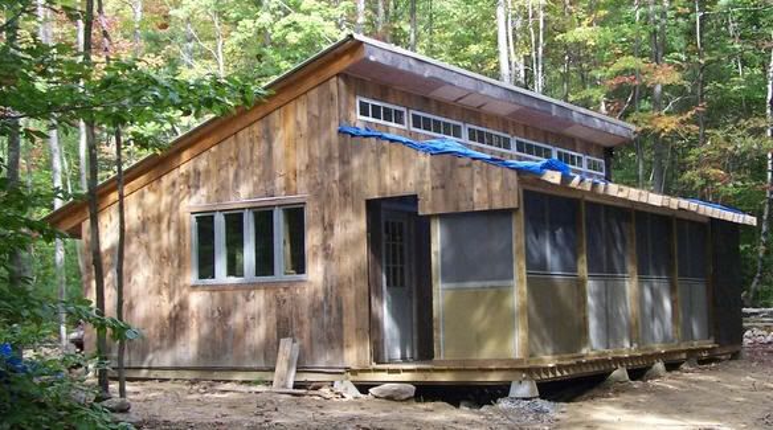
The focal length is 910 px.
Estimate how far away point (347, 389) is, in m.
11.383
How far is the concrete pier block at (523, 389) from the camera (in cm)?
1026.6
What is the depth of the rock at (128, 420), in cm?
800.0
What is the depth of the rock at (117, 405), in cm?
841.8
